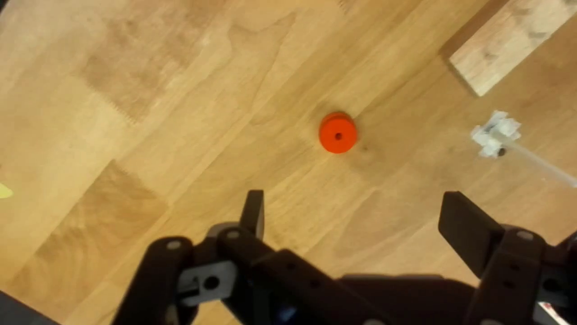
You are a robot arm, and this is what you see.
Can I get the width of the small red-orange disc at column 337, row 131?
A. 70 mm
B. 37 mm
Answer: B.
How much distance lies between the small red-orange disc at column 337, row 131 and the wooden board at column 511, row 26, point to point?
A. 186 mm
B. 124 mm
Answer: A.
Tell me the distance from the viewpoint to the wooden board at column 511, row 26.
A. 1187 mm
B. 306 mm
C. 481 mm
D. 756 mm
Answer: B.
